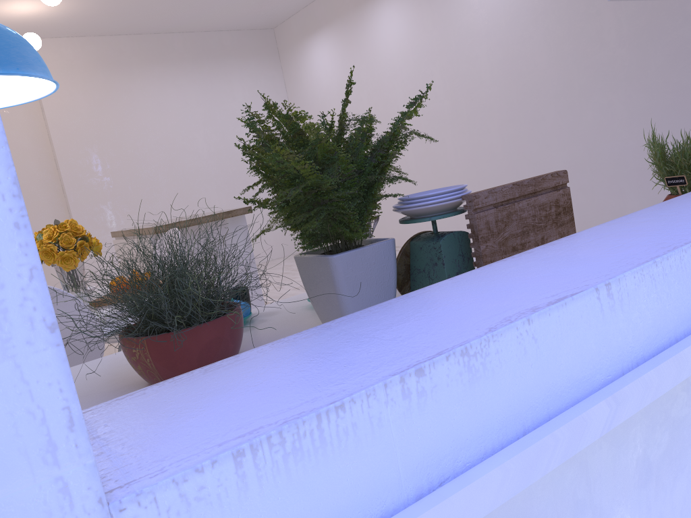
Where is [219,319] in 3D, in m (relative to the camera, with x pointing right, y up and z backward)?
(-0.23, -0.11, -1.10)

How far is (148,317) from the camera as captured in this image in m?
1.13

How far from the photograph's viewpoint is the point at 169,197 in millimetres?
7080

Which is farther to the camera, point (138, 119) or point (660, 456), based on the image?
point (138, 119)

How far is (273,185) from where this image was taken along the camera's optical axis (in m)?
1.12

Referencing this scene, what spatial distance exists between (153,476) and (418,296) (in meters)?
0.35

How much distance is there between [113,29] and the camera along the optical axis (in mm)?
6502

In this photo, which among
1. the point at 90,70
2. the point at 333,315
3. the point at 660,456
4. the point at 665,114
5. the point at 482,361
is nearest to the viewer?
the point at 482,361

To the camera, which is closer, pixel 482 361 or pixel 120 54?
pixel 482 361

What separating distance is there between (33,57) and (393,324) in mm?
1827

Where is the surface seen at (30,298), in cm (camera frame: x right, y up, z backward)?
(-15, -2, -28)

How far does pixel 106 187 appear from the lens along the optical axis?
6.69 m

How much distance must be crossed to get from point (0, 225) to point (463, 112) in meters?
5.51

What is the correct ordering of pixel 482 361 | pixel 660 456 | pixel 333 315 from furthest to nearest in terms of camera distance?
pixel 333 315
pixel 660 456
pixel 482 361

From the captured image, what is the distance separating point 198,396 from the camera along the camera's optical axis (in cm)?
44

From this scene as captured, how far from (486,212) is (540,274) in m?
0.57

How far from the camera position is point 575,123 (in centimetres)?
458

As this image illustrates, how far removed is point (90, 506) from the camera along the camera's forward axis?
0.29 m

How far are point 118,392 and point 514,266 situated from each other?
82 cm

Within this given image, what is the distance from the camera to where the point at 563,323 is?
49 centimetres

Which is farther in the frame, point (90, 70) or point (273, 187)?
point (90, 70)

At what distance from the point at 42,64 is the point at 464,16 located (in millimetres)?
4126

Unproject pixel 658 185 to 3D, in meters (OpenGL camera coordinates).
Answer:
(2.18, 0.51, -4.17)
